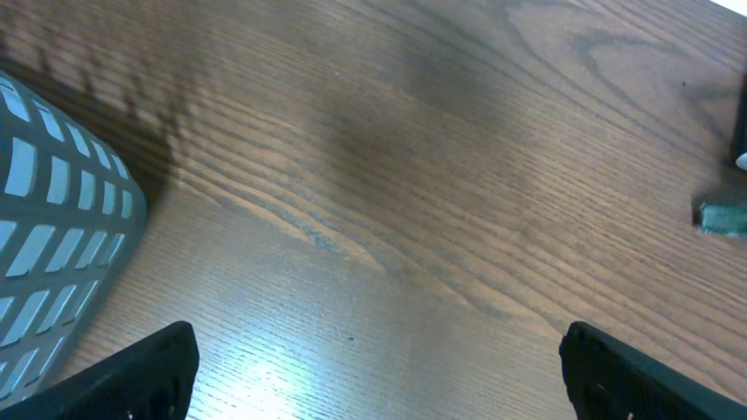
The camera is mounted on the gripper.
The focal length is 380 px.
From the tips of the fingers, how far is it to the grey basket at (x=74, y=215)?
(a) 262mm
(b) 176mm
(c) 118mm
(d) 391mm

b

